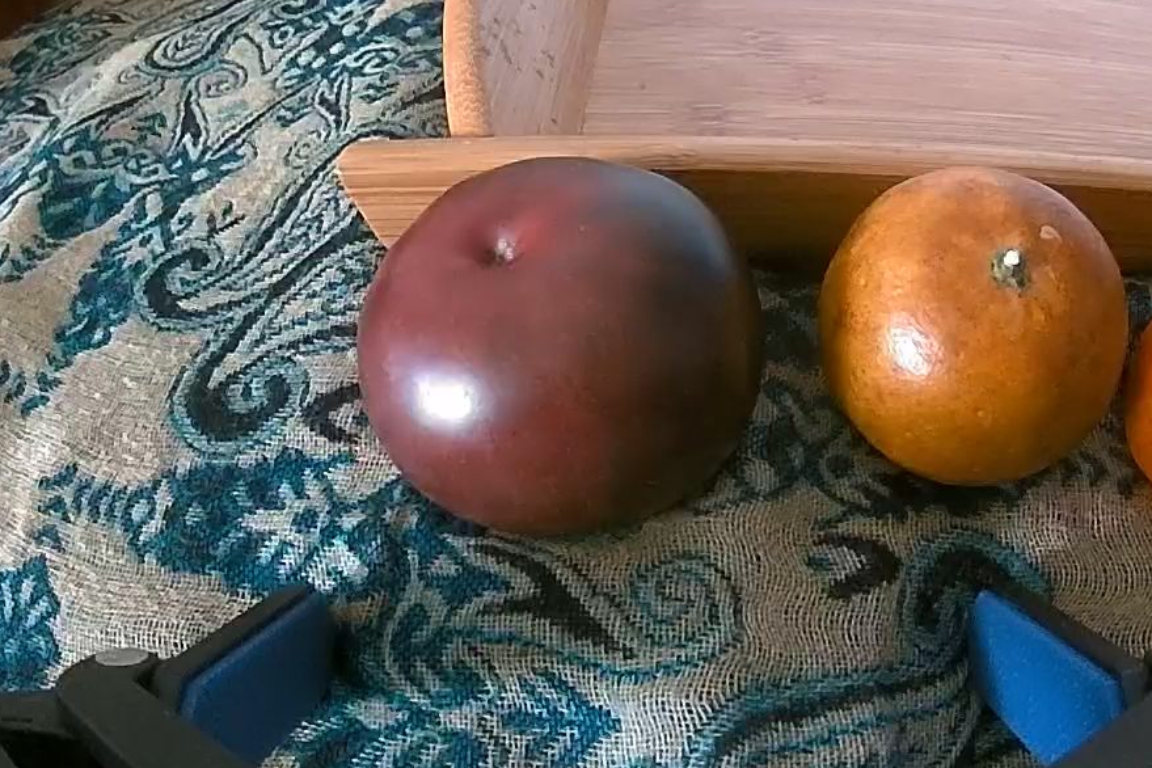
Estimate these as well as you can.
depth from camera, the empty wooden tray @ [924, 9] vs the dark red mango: farther
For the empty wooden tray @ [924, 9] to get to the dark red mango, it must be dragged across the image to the left.
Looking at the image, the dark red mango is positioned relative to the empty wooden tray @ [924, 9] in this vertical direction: down.
